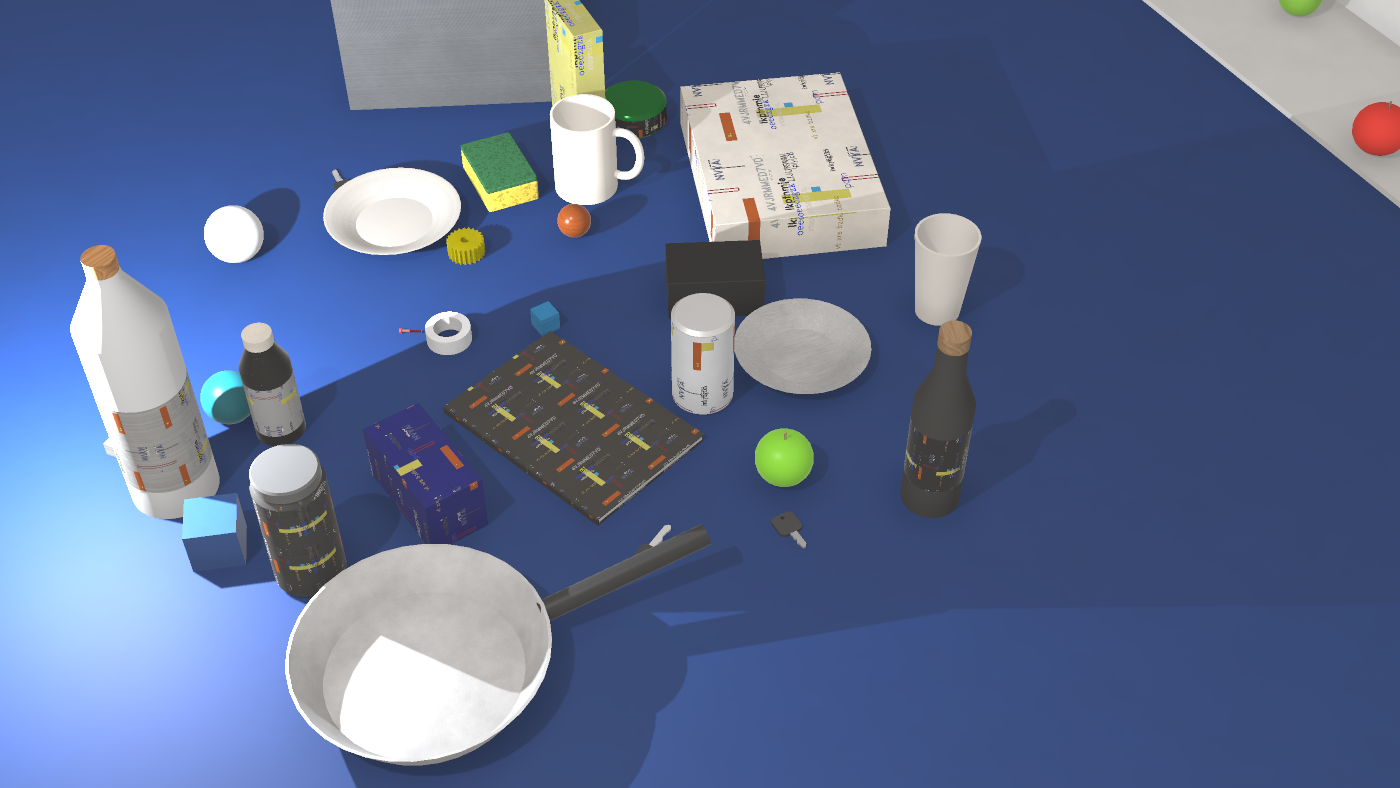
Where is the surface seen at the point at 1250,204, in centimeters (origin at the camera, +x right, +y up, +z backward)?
(67.0, 23.1, -201.8)

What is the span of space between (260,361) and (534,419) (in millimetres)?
287

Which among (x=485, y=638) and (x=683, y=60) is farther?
(x=683, y=60)

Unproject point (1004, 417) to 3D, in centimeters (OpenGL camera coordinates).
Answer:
(32.5, -2.5, -176.8)

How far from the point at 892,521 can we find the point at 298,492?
58.3 centimetres

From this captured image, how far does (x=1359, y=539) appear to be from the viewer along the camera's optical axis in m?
1.65

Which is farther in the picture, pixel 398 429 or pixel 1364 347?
pixel 1364 347

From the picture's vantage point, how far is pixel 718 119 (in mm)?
2036

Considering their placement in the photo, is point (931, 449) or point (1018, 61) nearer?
point (931, 449)

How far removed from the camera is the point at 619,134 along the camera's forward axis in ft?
6.44

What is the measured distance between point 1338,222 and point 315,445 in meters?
1.23

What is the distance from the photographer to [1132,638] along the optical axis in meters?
1.57

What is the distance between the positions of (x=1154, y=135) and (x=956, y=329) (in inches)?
28.80

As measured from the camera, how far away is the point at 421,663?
1540 mm

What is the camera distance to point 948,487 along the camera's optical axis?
1.64m

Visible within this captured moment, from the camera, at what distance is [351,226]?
197.3 cm

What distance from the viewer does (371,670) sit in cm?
153.4
